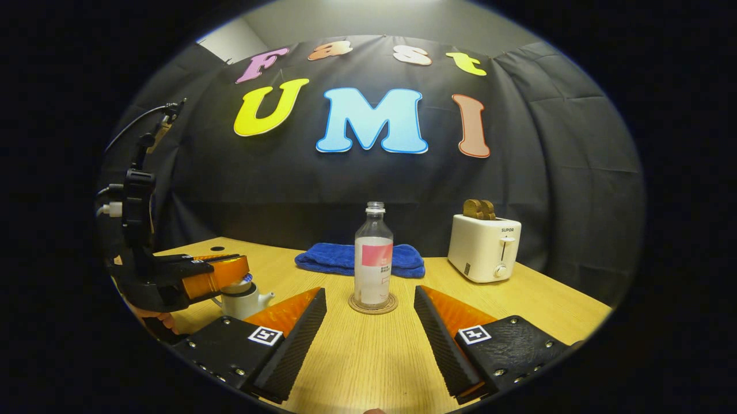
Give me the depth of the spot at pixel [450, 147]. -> 52.5 centimeters
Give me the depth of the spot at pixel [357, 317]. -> 24.0 centimeters
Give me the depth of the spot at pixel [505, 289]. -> 27.8 centimeters
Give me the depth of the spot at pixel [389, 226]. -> 54.9 centimeters
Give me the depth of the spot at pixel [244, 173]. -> 53.2 centimeters
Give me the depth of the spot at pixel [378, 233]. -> 24.6 centimeters
